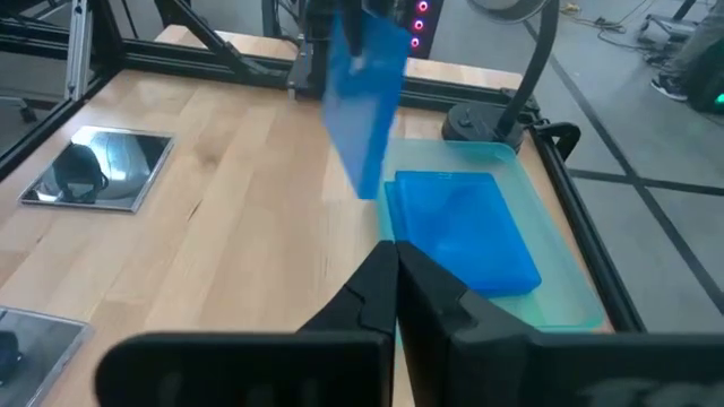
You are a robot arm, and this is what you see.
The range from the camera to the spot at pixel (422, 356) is 7.9 cm.
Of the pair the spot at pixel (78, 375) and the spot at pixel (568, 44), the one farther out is the spot at pixel (568, 44).
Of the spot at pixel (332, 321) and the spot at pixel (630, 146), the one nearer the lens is the spot at pixel (332, 321).
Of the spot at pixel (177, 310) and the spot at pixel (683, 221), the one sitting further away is the spot at pixel (683, 221).
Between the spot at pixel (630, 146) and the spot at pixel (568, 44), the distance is 147.1 cm.
